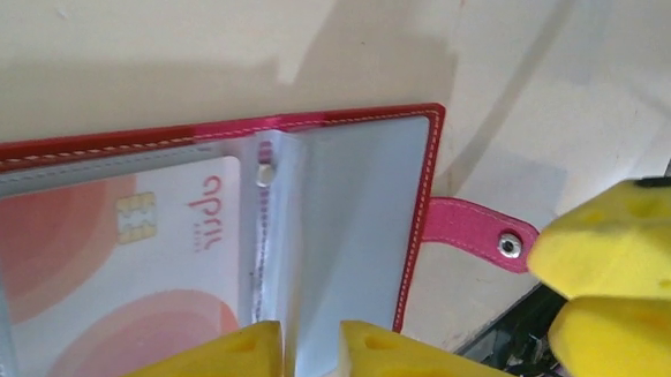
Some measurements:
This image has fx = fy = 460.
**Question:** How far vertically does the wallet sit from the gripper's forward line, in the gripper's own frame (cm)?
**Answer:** Up: 1.4cm

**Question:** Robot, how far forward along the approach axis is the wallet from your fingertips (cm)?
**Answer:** 1.0cm

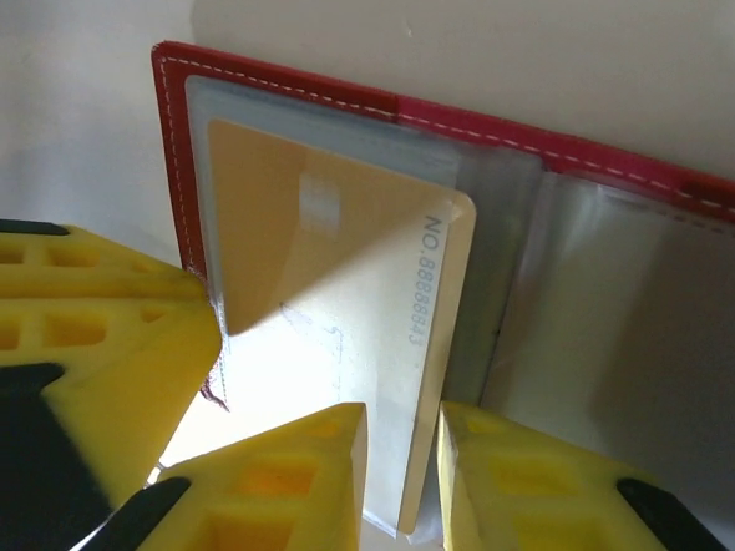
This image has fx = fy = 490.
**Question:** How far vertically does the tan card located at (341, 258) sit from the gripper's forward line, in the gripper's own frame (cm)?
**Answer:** Up: 3.3cm

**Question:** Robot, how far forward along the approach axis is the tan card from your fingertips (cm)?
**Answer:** 0.7cm

